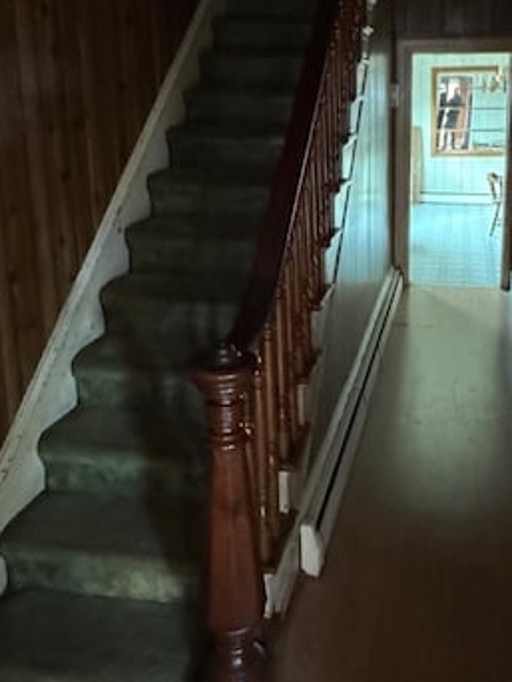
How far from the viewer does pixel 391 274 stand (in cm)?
483

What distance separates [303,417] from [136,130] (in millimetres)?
1395

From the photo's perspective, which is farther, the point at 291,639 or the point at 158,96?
the point at 158,96

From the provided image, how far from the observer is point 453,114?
29.2 ft

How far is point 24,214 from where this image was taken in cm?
220

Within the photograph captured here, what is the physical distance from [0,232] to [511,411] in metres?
2.43

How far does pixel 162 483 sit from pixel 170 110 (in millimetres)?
1615

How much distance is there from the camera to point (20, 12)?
6.72 feet

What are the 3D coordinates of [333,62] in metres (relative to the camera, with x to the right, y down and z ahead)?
(0.28, -1.02, 2.36)

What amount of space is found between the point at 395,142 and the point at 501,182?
459cm

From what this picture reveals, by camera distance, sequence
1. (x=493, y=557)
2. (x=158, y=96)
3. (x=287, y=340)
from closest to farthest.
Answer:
1. (x=287, y=340)
2. (x=493, y=557)
3. (x=158, y=96)

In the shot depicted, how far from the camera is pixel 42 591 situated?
7.46 ft

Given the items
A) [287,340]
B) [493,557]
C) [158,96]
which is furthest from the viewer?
[158,96]

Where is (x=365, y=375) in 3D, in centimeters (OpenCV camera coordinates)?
(58, 15, 357)

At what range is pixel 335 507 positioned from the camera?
270cm

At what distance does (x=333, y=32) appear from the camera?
2.26 metres

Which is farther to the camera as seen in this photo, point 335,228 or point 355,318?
point 355,318

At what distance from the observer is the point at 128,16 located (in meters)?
2.65

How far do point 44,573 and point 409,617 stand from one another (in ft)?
3.53

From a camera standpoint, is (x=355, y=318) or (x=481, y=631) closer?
(x=481, y=631)

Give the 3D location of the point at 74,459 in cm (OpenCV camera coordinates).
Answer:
(-54, 33, 237)

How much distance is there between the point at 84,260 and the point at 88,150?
1.29ft

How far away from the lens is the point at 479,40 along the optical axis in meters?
4.42
